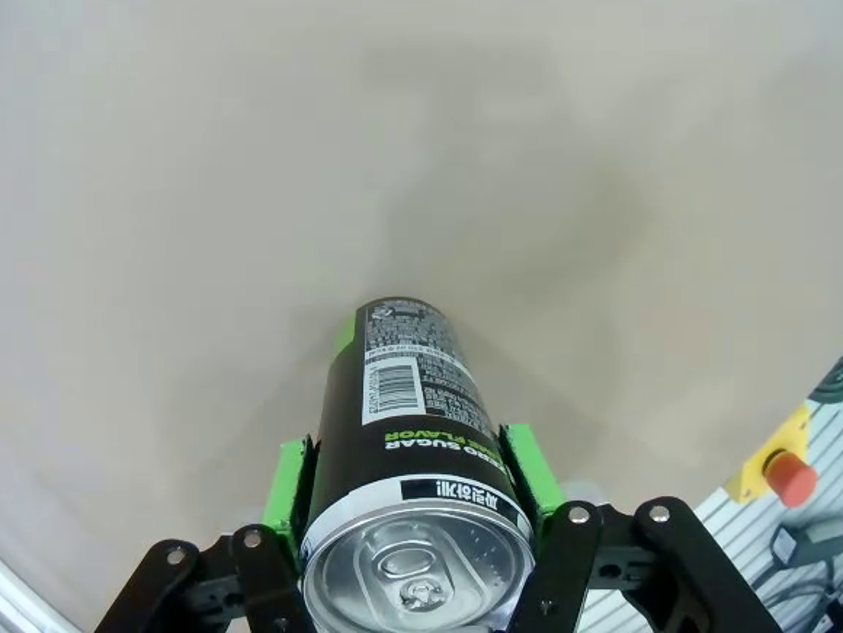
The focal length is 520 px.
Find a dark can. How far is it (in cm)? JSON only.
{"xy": [419, 534], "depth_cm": 9.7}
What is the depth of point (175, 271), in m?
0.239
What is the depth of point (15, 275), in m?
0.242
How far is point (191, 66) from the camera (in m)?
0.213
